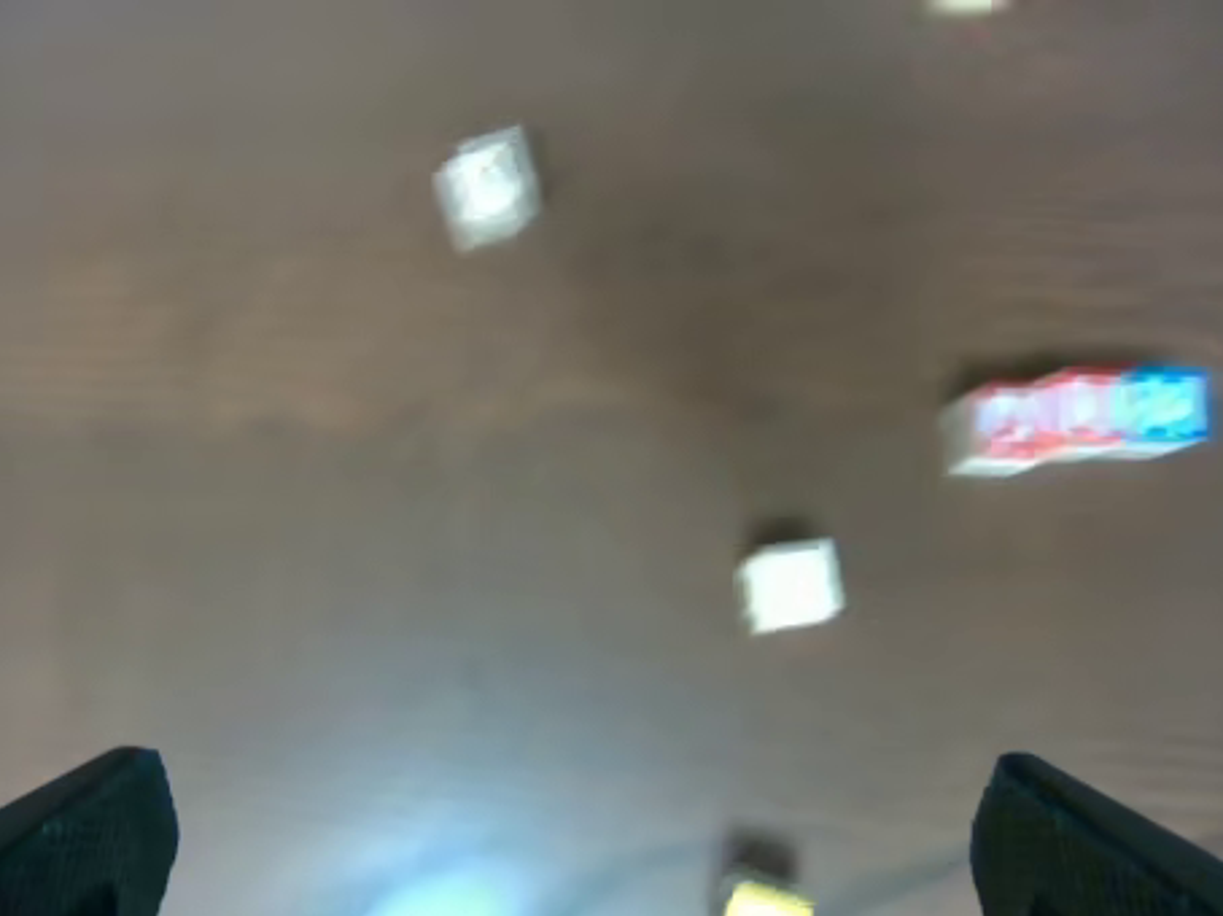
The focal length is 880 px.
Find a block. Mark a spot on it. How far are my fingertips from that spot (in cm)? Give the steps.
Where the fingertips would meet: at (557, 796), depth: about 9.5 cm
Block: at (790, 575), depth: about 35.1 cm
Ahead = object depth - fingertip depth = 35.1 - 9.5 = 25.6 cm
Right of the fingertips: about 9.1 cm
Down from the fingertips: about 0.2 cm
Straight-line distance = sqrt(ahead^2 + right^2 + down^2) = sqrt(25.6^2 + 9.1^2 + 0.2^2) = 27.2 cm
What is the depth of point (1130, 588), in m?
0.372
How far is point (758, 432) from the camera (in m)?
0.392
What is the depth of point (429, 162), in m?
0.424
